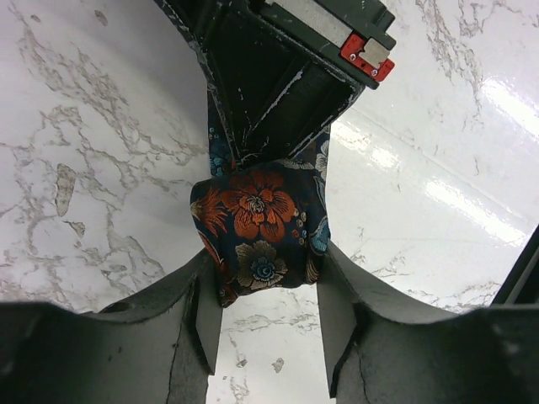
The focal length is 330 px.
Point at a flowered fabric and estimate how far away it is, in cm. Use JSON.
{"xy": [261, 215], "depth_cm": 12.4}
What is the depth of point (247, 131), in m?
0.150
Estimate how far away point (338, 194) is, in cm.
20.5
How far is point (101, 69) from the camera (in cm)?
16.1
